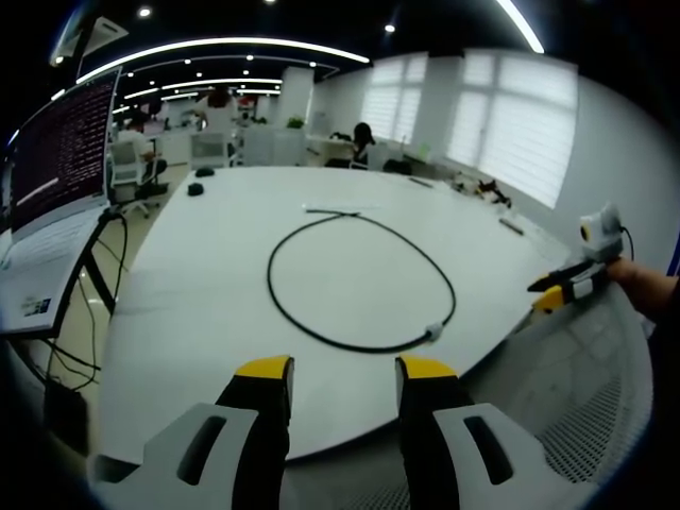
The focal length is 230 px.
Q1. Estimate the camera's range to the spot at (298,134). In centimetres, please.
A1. approx. 131.4cm

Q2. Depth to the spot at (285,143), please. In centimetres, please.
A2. approx. 130.0cm

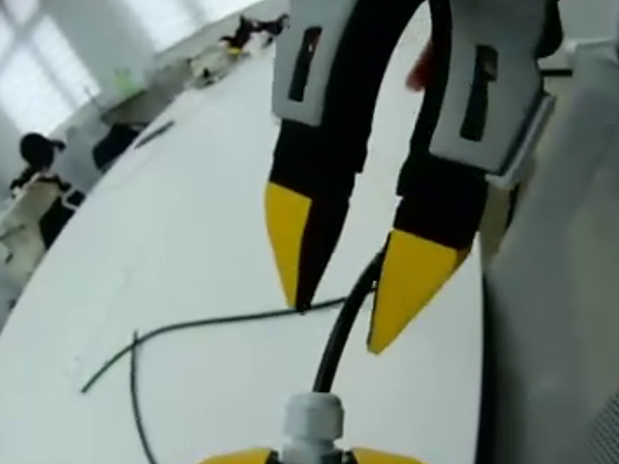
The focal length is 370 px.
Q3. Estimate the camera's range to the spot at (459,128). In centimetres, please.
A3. approx. 8.3cm

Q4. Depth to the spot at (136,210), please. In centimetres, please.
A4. approx. 79.5cm

